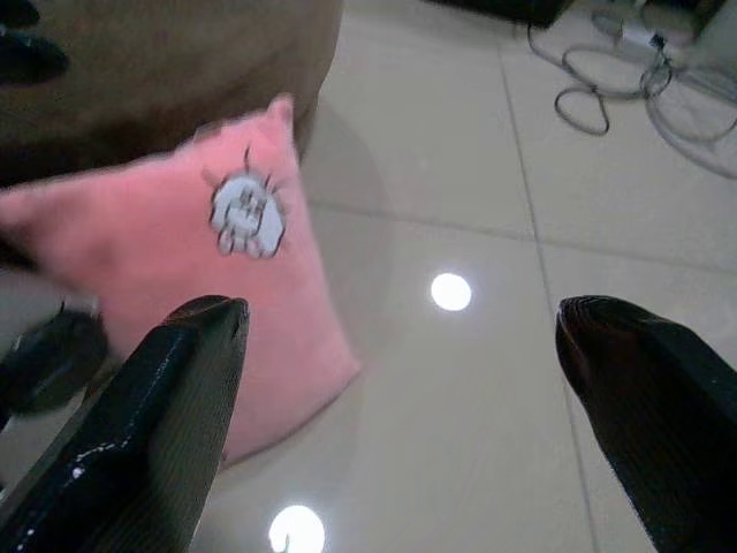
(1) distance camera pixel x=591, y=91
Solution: 117.3 cm
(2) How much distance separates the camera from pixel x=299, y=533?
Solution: 55.8 cm
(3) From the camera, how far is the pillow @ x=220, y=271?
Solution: 43.1 cm
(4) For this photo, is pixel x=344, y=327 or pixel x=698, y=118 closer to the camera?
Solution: pixel x=344, y=327
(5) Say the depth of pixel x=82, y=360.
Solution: 38.6 cm
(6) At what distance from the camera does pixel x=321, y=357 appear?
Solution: 55.9 cm
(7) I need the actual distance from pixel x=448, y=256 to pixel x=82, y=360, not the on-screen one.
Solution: 58.7 cm
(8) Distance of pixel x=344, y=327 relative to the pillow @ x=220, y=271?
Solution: 30.5 cm
